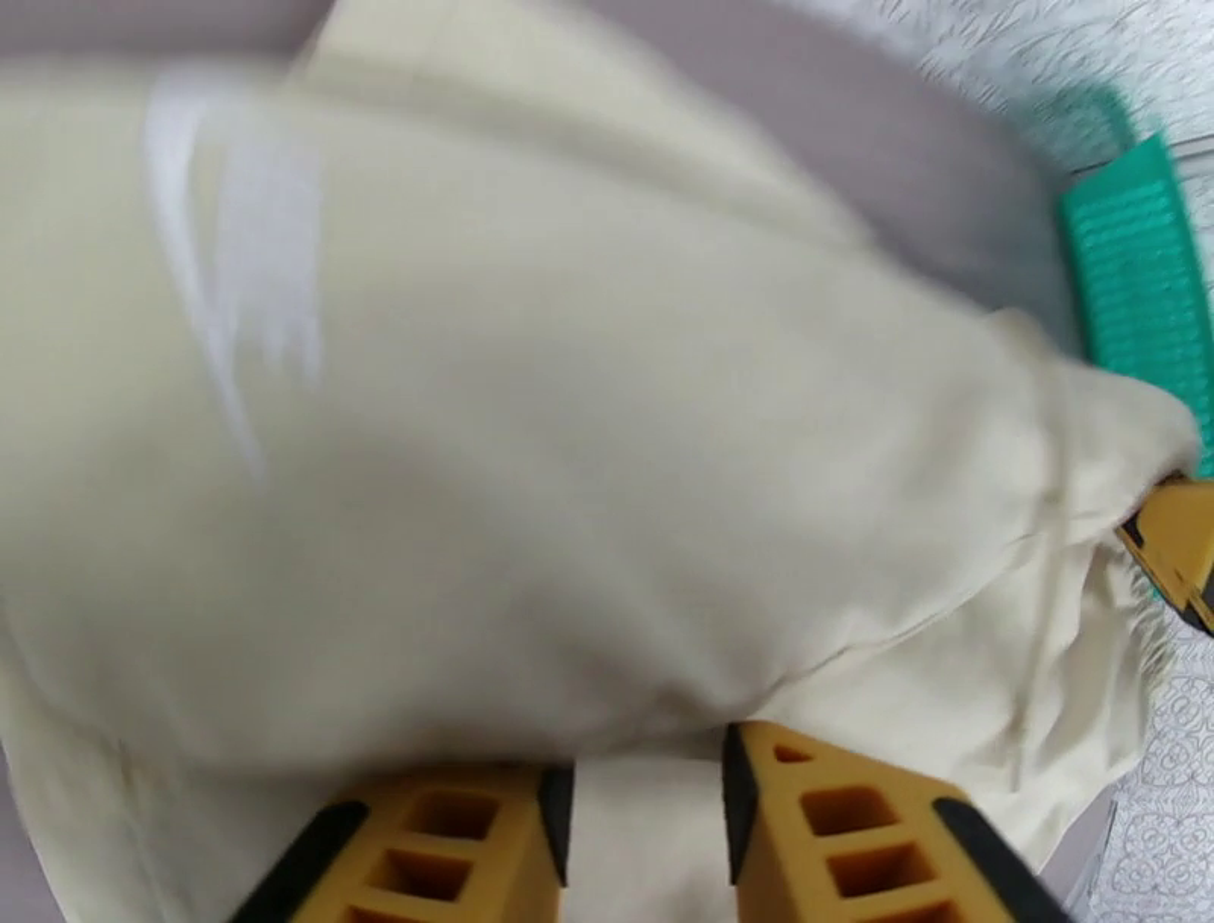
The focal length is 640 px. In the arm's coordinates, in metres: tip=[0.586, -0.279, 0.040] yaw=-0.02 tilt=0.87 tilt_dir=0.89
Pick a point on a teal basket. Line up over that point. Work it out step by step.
Teal basket: at (1131, 258)
Spot straight below the gripper: (602, 747)
Offset right in the picture ≈ 0.382 m
Offset up in the picture ≈ 0.212 m
Picture right, in the arm's axes = (cos(yaw), sin(yaw)) = (cos(-0.02), sin(-0.02)) = (1.000, -0.020)
Picture up, in the arm's axes = (-sin(yaw), cos(yaw)) = (0.020, 1.000)
Move = offset right × picture right + offset up × picture up = 0.382 × (1.000, -0.020) + 0.212 × (0.020, 1.000) = (0.386, 0.204) m
New position = tip + move = (0.586, -0.279) + (0.386, 0.204) = (0.972, -0.075) m
Length of the move = √(0.386² + 0.204²) = 0.437 m
Lined up before moving (within 0.02 m)? 0.437 ≥ 0.02, so no
